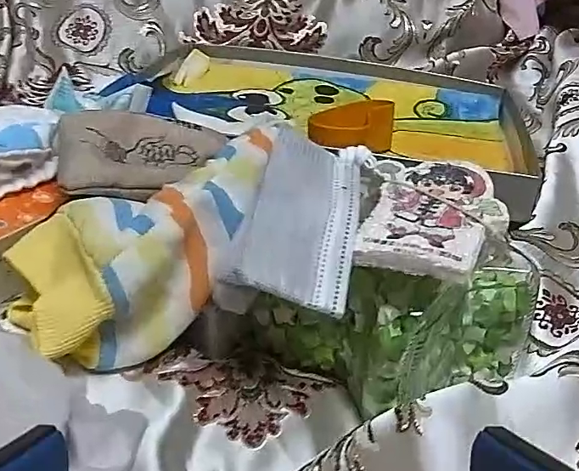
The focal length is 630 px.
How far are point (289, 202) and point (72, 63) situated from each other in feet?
1.400

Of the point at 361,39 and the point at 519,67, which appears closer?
the point at 361,39

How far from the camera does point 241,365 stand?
30.4 cm

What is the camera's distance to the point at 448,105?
0.621 meters

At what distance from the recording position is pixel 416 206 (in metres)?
0.287

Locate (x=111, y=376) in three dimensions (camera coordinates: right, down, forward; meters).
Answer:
(-0.083, 0.065, 0.283)

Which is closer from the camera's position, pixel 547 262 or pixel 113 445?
pixel 113 445

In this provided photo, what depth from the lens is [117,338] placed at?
0.899 feet

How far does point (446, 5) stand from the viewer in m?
0.730

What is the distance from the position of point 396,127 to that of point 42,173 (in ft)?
1.107

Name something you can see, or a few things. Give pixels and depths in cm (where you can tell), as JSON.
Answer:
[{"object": "taupe pouch", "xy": [127, 153], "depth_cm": 34.5}, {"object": "yellow striped sock", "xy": [127, 268], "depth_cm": 26.4}, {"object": "grey face mask", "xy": [306, 225], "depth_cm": 25.9}, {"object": "cartoon-printed tray", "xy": [406, 104]}]

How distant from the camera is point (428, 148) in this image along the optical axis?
0.539 meters

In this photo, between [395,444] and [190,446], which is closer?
[395,444]

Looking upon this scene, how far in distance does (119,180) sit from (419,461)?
0.655 ft

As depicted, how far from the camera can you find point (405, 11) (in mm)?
712

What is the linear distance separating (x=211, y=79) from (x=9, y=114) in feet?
1.065

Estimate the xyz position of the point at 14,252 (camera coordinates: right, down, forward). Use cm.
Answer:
(-13.1, 0.7, 28.2)

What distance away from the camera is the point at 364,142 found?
0.456 meters
